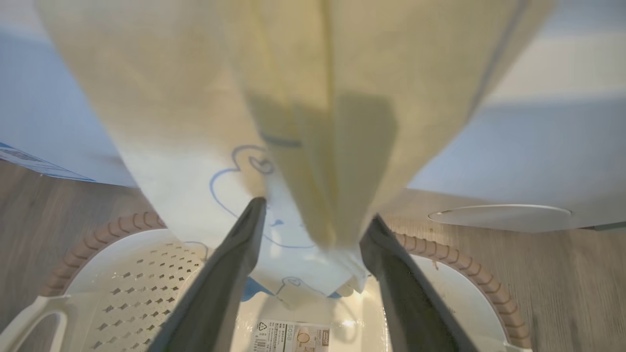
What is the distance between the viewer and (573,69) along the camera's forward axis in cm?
6.8

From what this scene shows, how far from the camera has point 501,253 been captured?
29.6 cm

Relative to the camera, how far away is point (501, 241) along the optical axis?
0.986 feet

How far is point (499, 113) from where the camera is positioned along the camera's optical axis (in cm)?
9.6

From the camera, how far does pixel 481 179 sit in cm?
16.1

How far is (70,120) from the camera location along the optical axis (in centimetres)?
13.8

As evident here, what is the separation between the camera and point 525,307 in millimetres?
280

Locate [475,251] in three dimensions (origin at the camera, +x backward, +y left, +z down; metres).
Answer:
(-0.292, -0.204, 0.100)

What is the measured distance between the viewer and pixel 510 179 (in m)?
0.157

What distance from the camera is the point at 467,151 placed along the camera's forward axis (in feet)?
0.429
